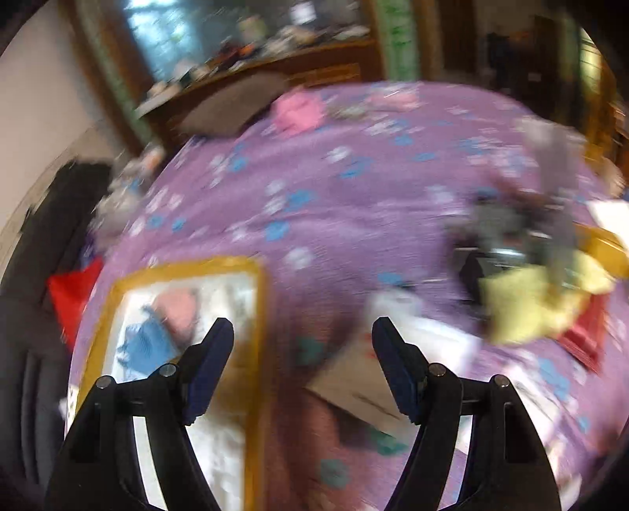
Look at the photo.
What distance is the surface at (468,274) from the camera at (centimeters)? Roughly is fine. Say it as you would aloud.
Fourteen centimetres.
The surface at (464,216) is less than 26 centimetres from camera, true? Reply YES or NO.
YES.
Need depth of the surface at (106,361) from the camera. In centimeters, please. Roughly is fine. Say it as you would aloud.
Seventeen centimetres.
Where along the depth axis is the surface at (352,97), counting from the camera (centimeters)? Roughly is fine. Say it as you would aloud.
Thirty-eight centimetres.
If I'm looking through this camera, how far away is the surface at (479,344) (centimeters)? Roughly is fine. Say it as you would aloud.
Thirteen centimetres.
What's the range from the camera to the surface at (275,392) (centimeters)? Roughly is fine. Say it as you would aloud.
Fourteen centimetres.
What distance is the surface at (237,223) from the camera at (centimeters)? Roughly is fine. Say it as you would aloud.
Twenty-five centimetres.
